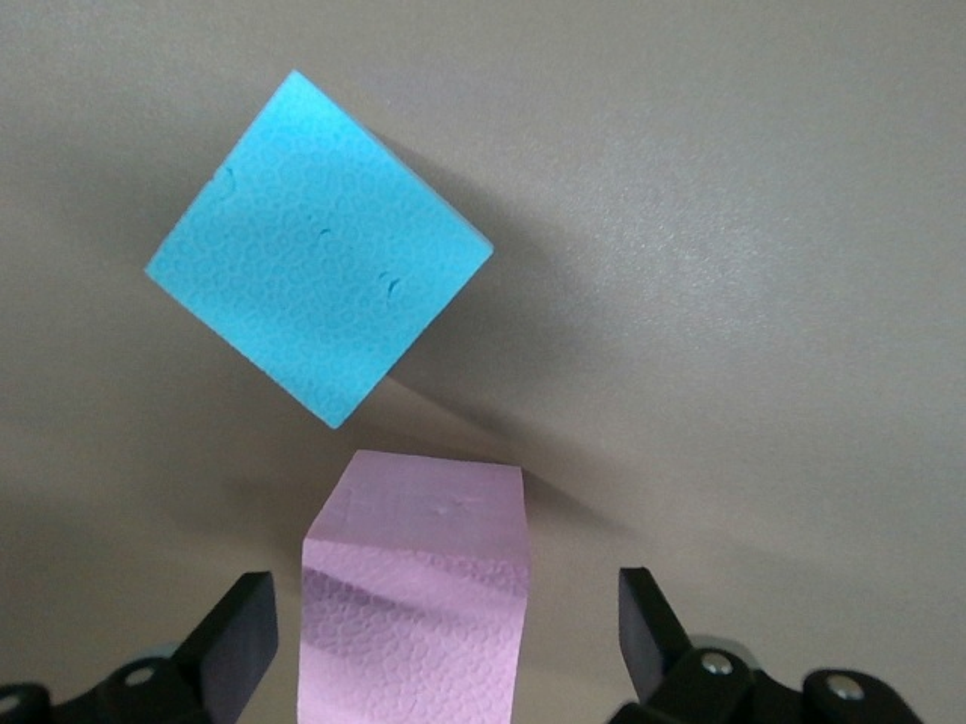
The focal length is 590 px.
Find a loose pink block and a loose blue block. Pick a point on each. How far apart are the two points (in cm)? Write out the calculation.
Loose pink block: pixel (420, 605), depth ≈ 15.0 cm
Loose blue block: pixel (320, 309), depth ≈ 13.4 cm
Gap across the image ≈ 7.8 cm
Depth gap = 15.0 − 13.4 = 1.6 cm
Total distance = √(gap across the image² + depth gap²) = √(7.8² + 1.6²) = 8.0 cm
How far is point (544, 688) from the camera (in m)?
0.225
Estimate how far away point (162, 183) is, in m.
0.188
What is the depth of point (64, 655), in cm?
22.7
